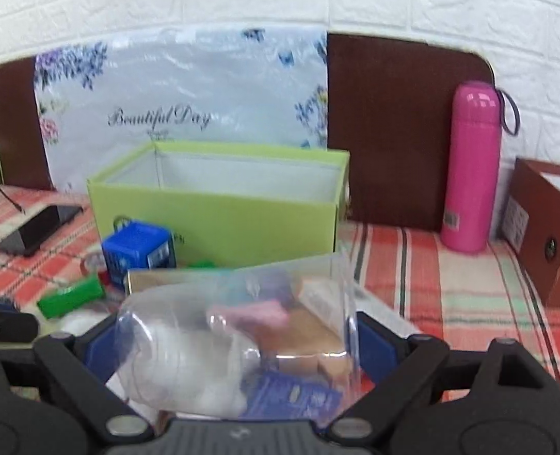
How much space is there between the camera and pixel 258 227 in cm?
36.7

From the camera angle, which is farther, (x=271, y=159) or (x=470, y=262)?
(x=271, y=159)

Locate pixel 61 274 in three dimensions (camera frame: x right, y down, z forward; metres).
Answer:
(-0.248, 0.055, 0.386)

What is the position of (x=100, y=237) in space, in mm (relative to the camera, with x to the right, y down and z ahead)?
(-218, 13, 432)

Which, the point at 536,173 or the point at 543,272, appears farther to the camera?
the point at 536,173

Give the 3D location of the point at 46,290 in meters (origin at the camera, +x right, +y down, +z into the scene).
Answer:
(-0.252, 0.071, 0.360)

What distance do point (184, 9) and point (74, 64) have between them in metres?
0.201

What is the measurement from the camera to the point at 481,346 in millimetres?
302

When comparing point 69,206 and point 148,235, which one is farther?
point 69,206

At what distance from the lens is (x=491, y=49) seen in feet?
1.317

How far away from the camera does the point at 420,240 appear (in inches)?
18.16

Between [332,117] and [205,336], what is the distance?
0.398 metres

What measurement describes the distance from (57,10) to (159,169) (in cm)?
34.4

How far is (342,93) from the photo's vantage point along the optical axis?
45.2 cm

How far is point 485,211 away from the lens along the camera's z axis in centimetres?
41.3

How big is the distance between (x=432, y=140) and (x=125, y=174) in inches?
15.56

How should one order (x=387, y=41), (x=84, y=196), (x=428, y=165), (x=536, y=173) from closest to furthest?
(x=536, y=173) → (x=387, y=41) → (x=428, y=165) → (x=84, y=196)

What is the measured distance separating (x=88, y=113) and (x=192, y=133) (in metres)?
0.189

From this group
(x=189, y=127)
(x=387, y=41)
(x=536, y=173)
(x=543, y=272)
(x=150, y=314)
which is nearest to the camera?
(x=150, y=314)

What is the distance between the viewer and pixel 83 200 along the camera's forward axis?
58.4 cm

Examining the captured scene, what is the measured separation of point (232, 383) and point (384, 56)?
1.393 feet

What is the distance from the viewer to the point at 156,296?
0.132m

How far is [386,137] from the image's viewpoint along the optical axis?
464mm
